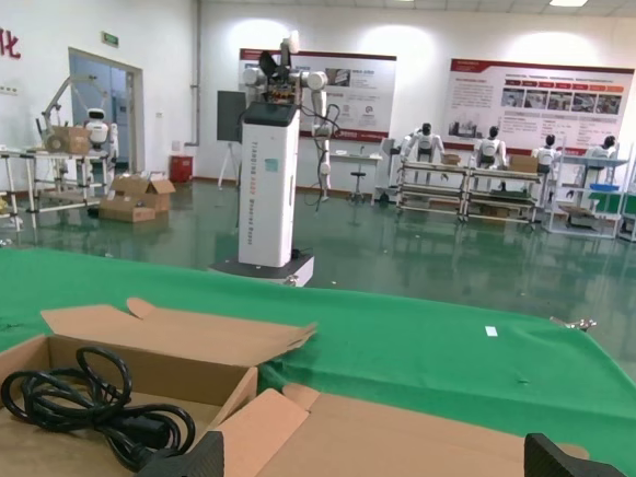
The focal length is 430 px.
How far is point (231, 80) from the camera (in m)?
6.777
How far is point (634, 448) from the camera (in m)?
0.439
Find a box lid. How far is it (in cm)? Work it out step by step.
Location: (223, 339)
Endpoints: (45, 310), (294, 348)
Apparent size = √((294 - 45)² + (348 - 310)²) = 252 px
Actual size ≈ 30.9 cm
Distance = focal length × actual size / apparent size = 430 × 30.9 / 252 = 52.7 cm
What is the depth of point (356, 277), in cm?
346.7
